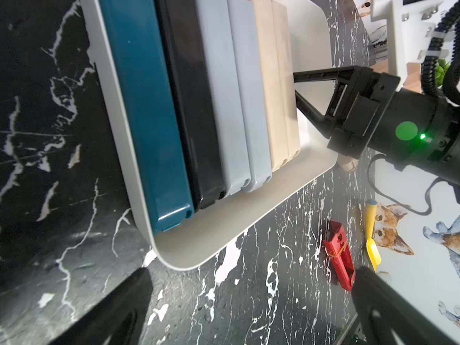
tool tip to the beige bar at <263, 4> along axis: 14.1 centimetres.
sideways and up-down fingertip shift to the beige bar at <263, 4>: Right 0.8 centimetres, up 11.7 centimetres.
